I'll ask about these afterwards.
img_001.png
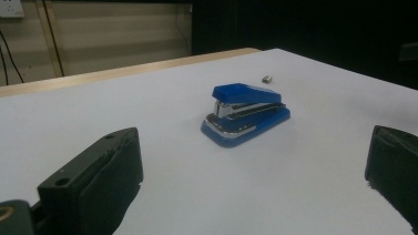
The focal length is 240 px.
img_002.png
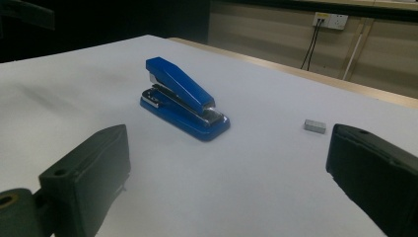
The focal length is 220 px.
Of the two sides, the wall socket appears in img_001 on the left.
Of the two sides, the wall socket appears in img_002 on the right.
